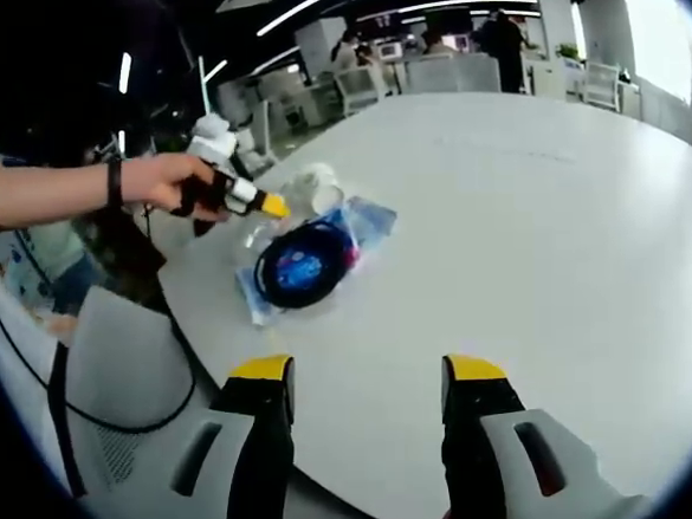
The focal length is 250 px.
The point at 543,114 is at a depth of 46 centimeters.
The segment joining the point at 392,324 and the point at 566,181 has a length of 36 centimeters.
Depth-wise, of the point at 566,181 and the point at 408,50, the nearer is the point at 566,181.
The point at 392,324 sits 23 centimeters from the camera.
